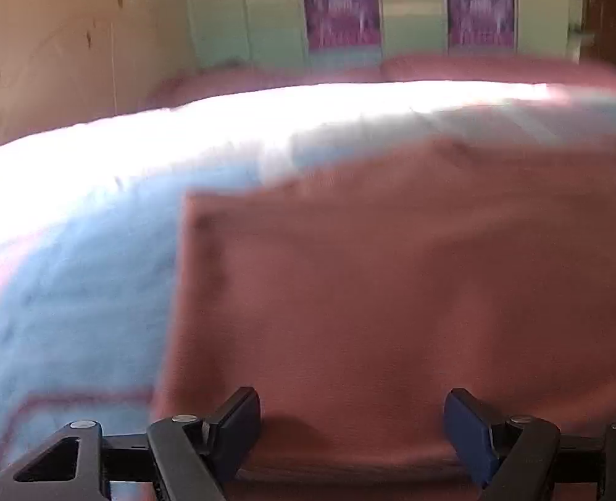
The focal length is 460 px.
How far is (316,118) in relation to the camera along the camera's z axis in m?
0.326

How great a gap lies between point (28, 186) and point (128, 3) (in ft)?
4.581

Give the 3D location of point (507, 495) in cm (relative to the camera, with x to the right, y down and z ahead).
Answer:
(3.3, 4.1, 6.4)

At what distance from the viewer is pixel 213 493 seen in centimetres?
6.9

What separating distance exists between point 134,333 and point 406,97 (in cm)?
27.0

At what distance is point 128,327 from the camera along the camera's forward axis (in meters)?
0.205

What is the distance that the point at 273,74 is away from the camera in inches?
73.06

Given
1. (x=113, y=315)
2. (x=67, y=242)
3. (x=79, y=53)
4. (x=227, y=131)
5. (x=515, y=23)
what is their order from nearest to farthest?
(x=113, y=315) < (x=67, y=242) < (x=227, y=131) < (x=79, y=53) < (x=515, y=23)

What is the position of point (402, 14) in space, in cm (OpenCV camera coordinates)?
(46.7, -127.0, 218.2)

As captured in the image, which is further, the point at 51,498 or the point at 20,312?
the point at 20,312

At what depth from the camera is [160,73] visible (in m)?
1.689

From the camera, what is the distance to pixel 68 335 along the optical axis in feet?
0.667

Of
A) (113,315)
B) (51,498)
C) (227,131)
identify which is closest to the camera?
(51,498)

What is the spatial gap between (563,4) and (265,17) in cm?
170.5

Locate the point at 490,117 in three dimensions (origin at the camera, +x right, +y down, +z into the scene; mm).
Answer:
(130, -99, 306)

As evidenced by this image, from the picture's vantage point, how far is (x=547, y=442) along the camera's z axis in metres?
0.076

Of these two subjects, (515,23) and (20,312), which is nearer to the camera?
(20,312)

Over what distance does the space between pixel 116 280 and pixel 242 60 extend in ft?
7.588

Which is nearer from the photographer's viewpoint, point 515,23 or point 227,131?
point 227,131

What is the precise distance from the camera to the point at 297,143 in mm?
312

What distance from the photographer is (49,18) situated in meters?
0.940

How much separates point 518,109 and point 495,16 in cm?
237.9

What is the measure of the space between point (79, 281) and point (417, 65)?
5.277 feet
